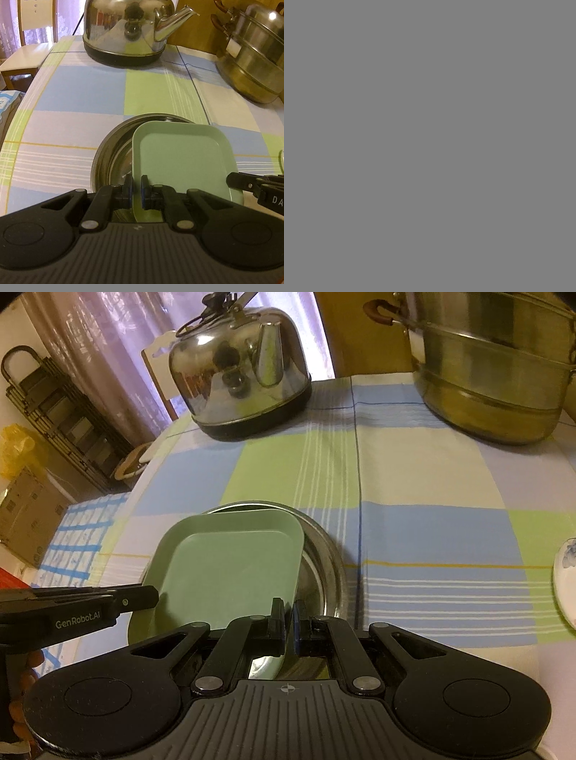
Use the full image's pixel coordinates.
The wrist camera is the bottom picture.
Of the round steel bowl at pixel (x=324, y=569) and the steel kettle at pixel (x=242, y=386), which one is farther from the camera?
The steel kettle
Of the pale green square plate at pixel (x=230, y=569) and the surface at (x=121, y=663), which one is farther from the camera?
The pale green square plate at pixel (x=230, y=569)
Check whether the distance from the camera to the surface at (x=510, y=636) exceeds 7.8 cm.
Yes
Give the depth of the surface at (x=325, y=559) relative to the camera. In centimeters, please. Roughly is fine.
22 cm
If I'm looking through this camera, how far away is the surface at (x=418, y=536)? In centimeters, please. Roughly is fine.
23 cm
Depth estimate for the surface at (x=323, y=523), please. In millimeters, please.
274 mm
